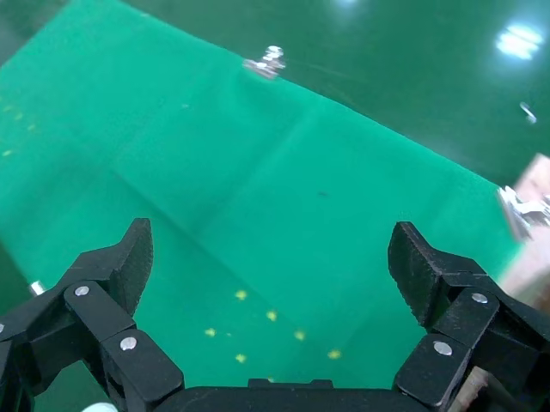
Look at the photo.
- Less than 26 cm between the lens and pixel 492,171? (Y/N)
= N
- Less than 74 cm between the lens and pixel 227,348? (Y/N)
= Y
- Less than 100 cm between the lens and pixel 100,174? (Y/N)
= Y
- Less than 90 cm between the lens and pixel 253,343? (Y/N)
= Y
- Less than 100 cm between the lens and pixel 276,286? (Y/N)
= Y
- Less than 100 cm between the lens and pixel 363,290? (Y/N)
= Y
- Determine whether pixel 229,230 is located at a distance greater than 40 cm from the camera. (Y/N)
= Y
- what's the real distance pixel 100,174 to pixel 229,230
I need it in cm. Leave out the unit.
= 31.7
